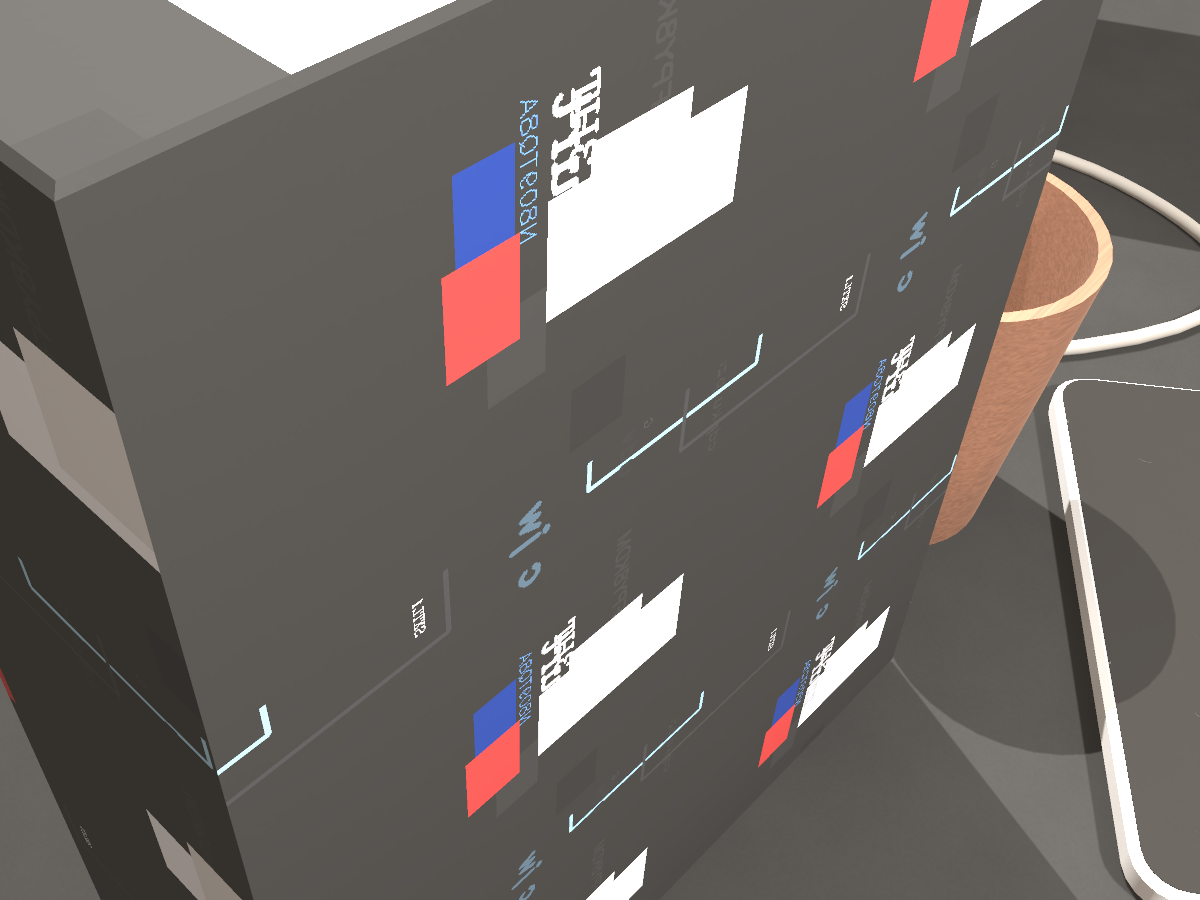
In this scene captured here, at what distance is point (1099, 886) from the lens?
283 millimetres

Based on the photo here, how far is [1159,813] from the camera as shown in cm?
28.6

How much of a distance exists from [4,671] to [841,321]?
123mm

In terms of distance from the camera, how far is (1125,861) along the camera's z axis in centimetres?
28.3

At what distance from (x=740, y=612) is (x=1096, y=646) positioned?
0.132 metres

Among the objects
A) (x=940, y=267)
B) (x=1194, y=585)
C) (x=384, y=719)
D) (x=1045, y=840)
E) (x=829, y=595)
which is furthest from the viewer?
(x=1194, y=585)

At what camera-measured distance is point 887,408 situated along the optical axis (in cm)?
22.6

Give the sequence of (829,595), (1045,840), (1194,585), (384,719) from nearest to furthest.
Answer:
1. (384,719)
2. (829,595)
3. (1045,840)
4. (1194,585)

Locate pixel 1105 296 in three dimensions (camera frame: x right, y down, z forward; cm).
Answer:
(15.2, -4.6, 41.9)

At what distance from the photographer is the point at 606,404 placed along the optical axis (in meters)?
0.154

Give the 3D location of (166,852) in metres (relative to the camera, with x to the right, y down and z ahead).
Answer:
(-0.054, 0.050, 0.173)

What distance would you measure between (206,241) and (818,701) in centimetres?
21.6

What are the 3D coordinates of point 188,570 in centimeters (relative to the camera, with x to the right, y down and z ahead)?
(-3.4, 1.0, 11.5)

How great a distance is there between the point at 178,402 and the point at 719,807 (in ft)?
0.637

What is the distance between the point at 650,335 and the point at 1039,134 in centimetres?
9.4

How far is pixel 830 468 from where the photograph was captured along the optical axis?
221 mm

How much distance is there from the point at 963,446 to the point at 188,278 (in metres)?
0.243

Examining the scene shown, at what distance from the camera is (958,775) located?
300 mm

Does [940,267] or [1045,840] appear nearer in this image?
[940,267]

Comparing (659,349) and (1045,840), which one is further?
(1045,840)

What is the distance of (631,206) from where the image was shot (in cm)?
13.7

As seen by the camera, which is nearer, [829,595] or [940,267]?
[940,267]

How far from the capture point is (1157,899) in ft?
0.908
